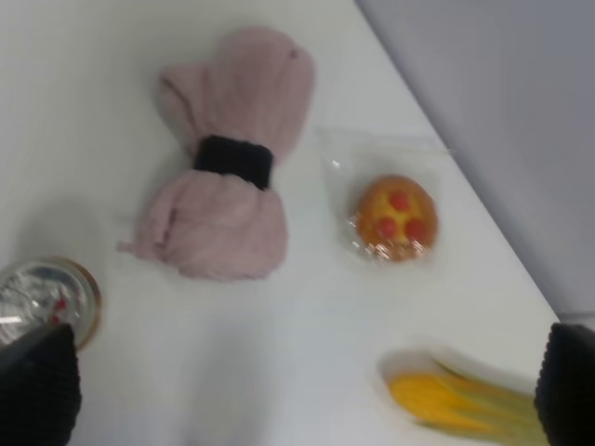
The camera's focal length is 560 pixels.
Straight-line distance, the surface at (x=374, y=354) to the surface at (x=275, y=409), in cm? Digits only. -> 9.0
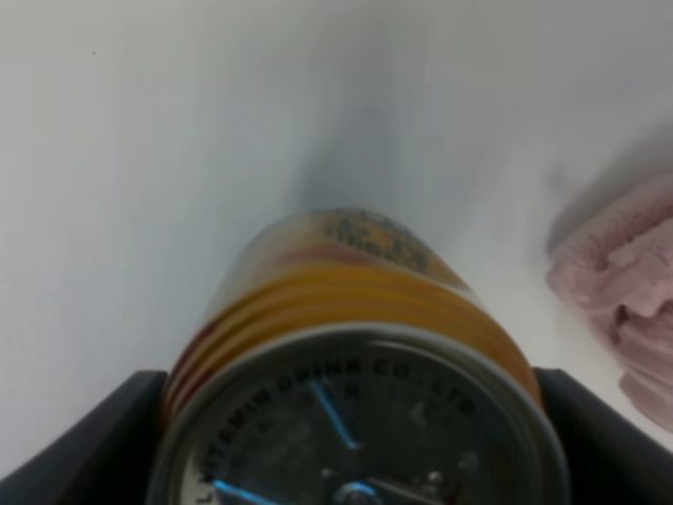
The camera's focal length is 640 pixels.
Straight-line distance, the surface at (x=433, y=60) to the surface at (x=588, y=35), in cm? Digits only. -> 5.2
